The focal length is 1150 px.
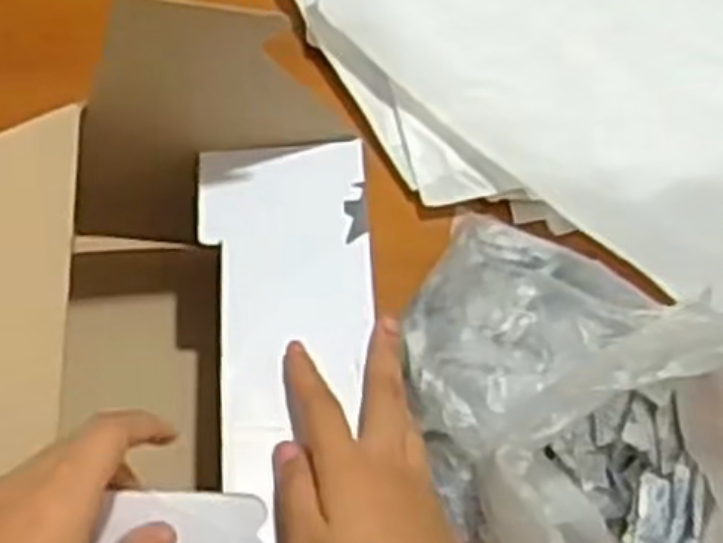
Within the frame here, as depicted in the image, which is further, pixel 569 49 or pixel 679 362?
pixel 569 49

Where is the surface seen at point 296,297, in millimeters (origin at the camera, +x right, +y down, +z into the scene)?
(-31, 13, 549)

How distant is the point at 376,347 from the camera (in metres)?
0.539

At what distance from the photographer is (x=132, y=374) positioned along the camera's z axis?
623mm

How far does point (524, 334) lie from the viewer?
59.4 centimetres

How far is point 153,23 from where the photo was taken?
1.657 feet

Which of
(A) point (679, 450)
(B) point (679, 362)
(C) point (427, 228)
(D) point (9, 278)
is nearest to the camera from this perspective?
(D) point (9, 278)

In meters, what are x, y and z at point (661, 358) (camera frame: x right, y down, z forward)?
(0.137, 0.040, 0.549)

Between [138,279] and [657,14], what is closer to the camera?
[138,279]

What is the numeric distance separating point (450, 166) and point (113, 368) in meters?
0.239

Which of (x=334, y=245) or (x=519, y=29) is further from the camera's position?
(x=519, y=29)

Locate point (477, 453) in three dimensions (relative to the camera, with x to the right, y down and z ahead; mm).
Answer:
(56, 90, 573)

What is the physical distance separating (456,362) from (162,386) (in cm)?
16.0

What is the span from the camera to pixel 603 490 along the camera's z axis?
61.4cm

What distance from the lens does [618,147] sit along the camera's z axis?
716 mm

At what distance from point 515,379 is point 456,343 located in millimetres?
34

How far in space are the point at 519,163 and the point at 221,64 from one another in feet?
0.759

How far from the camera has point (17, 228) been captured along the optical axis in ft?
1.606

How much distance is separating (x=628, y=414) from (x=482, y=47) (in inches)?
10.34

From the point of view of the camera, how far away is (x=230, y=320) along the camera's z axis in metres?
0.541

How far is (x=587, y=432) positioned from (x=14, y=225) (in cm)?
30.8

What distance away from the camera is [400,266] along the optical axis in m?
0.710

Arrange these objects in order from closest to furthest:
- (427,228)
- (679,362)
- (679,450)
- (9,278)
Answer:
1. (9,278)
2. (679,362)
3. (679,450)
4. (427,228)
